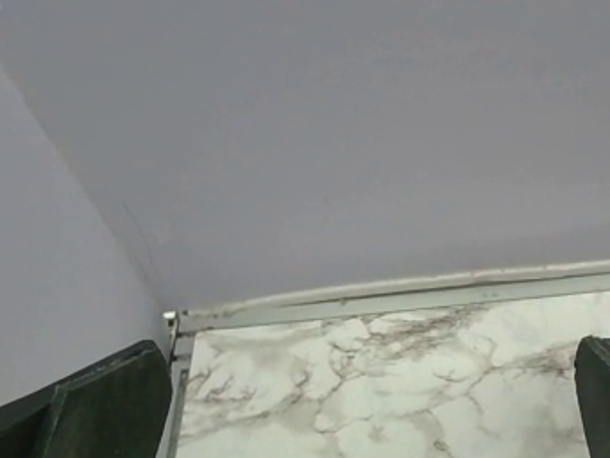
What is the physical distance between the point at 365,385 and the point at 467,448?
11.9 centimetres

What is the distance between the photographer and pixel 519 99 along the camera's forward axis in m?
0.586

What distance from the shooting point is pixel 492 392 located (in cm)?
64.6

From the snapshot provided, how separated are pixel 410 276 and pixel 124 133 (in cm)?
32.4

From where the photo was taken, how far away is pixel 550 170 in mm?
640

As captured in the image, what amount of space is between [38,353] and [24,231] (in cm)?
9.5

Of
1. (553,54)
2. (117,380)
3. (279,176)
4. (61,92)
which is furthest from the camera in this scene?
(279,176)

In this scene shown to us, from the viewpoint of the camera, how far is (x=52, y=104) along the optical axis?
0.617 meters

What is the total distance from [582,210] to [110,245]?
468 millimetres

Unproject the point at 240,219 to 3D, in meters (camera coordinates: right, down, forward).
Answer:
(-0.061, -0.009, 0.710)

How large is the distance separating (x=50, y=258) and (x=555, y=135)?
1.459 ft

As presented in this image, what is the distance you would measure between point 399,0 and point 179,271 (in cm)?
38.0

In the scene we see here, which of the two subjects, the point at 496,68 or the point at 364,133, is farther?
the point at 364,133

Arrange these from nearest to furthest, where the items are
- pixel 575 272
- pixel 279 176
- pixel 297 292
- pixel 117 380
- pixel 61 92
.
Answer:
pixel 117 380 < pixel 61 92 < pixel 279 176 < pixel 575 272 < pixel 297 292

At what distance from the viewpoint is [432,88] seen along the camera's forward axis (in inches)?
23.02

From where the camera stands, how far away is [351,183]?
668mm

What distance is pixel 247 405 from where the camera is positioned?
696mm

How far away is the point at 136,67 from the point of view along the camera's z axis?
1.927 ft

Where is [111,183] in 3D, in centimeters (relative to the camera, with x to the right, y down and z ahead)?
(-17.6, -4.1, 68.1)

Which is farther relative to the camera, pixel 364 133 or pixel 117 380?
pixel 364 133

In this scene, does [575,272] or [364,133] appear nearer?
[364,133]

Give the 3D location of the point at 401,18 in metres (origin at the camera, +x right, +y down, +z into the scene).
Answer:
(0.075, -0.161, 0.542)

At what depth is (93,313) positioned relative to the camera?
665mm
